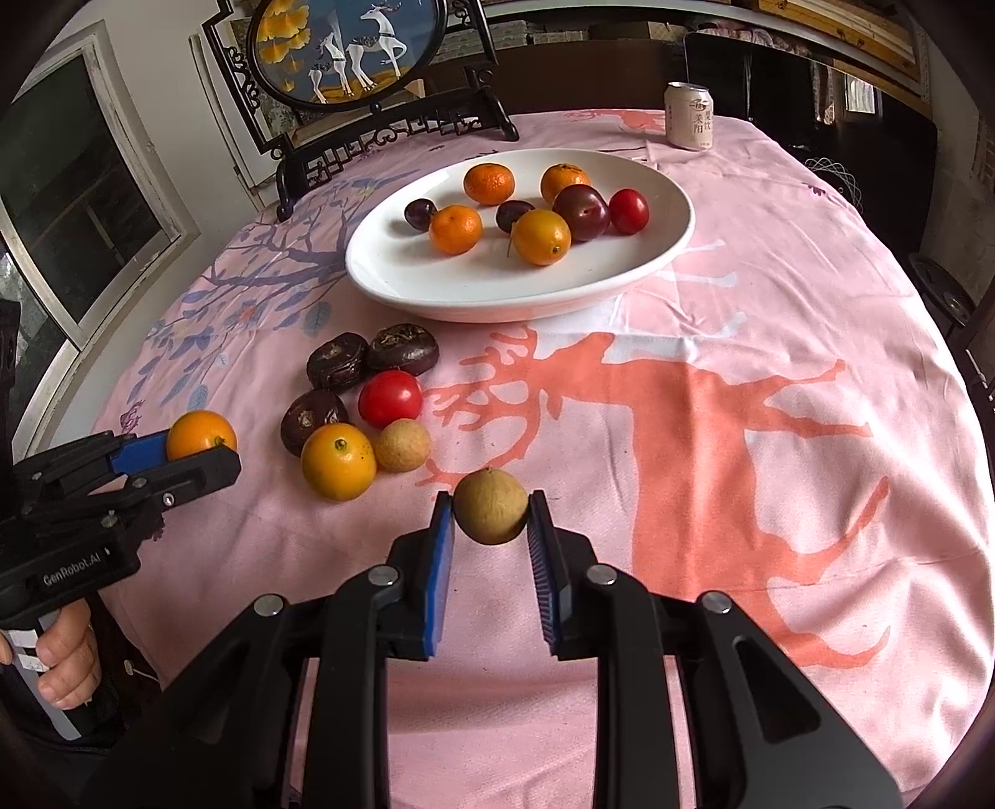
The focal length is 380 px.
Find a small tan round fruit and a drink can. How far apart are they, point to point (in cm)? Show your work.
Small tan round fruit: at (490, 506), depth: about 10.7 cm
Drink can: at (687, 117), depth: about 32.4 cm
Offset in the image plane: about 45.3 cm
Depth offset = 32.4 - 10.7 = 21.7 cm
Total distance = sqrt(offset in the image plane^2 + depth offset^2) = sqrt(45.3^2 + 21.7^2) = 50.2 cm
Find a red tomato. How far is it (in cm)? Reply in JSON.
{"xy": [391, 398], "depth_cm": 17.7}
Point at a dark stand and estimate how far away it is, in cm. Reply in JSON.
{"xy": [404, 116], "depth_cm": 46.5}
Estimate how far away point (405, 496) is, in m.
0.17
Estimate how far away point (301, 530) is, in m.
0.17
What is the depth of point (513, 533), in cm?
10.9
